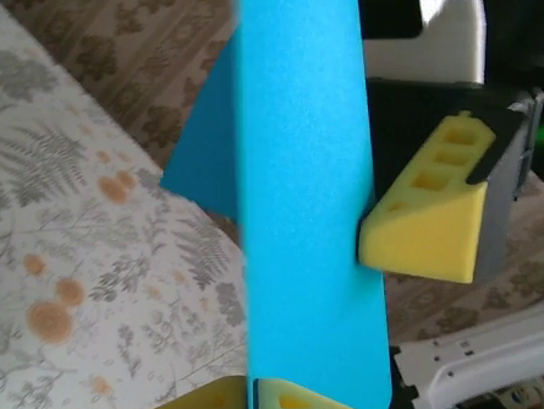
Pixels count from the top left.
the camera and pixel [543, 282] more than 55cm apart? yes
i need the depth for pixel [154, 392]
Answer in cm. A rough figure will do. ~42cm
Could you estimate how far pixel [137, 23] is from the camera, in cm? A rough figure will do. ~69cm
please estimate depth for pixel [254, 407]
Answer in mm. ~74mm
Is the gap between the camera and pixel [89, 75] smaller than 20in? no
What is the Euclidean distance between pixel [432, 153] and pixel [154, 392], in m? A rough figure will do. ~0.35m
